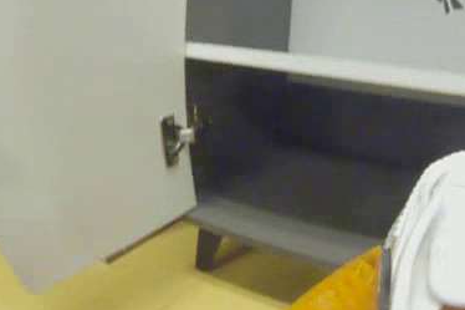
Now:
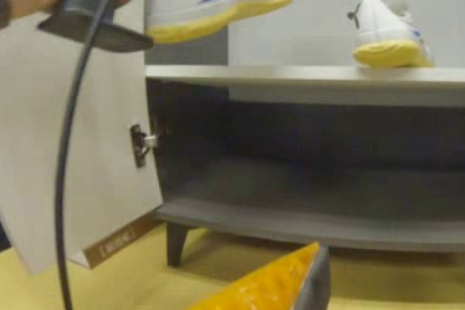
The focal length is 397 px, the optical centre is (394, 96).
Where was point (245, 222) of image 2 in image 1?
[295, 236]
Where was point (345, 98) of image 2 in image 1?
[429, 98]
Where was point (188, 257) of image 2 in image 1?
[221, 258]
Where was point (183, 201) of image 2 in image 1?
[221, 203]
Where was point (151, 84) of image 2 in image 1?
[191, 66]
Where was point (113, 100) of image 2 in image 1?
[143, 88]
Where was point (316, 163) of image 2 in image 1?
[381, 167]
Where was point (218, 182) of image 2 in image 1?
[264, 182]
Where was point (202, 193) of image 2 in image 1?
[244, 194]
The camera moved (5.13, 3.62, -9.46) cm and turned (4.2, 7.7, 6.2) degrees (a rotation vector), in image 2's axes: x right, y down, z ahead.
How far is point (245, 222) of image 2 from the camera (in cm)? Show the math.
In image 1: (295, 236)
Lens distortion: too large to triangulate
Depth by eye ≈ 42.9 cm
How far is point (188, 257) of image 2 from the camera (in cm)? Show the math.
In image 1: (221, 258)
Lens distortion: too large to triangulate
Depth by eye ≈ 50.4 cm
